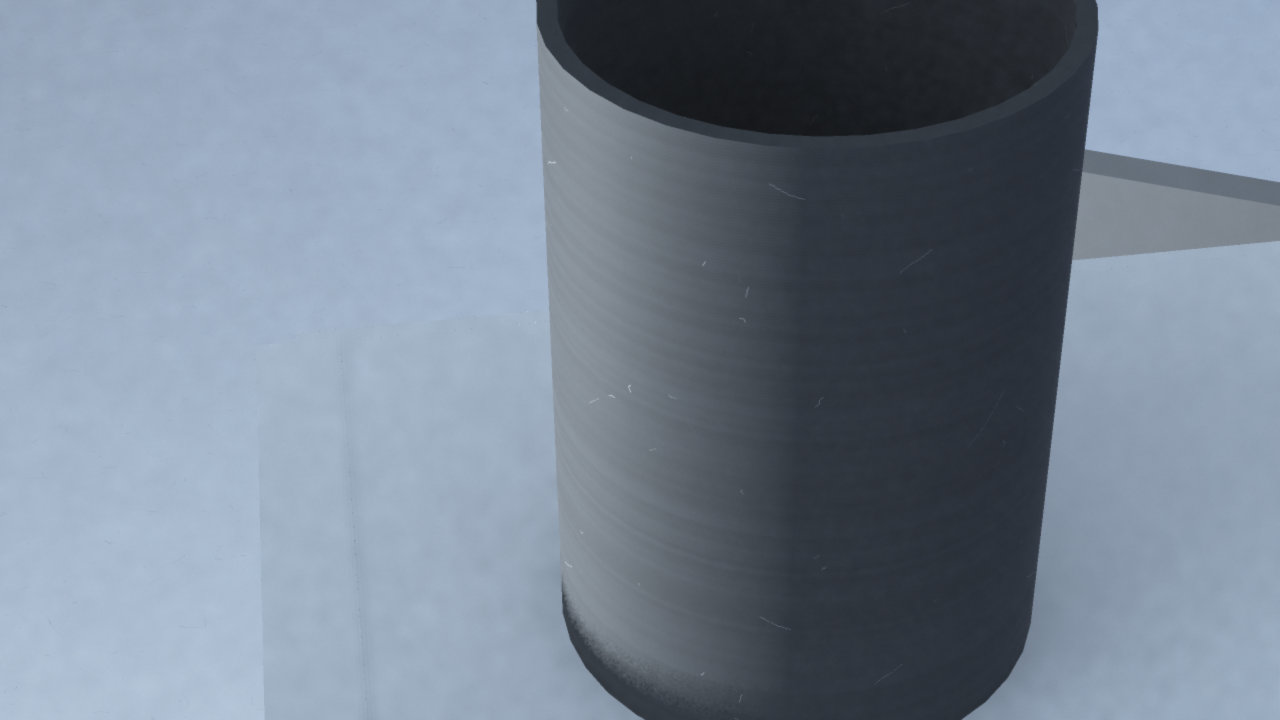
Tell me the distance from the viewpoint to the surface at 724,275. In millimetres, please. Return JSON. -> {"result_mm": 322}
what is distance of the surface at 1007,575 to the camera
In millimetres, please. Return JSON. -> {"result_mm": 371}
depth from camera for the surface at 843,663
In millimetres, please. Return JSON. -> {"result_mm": 362}
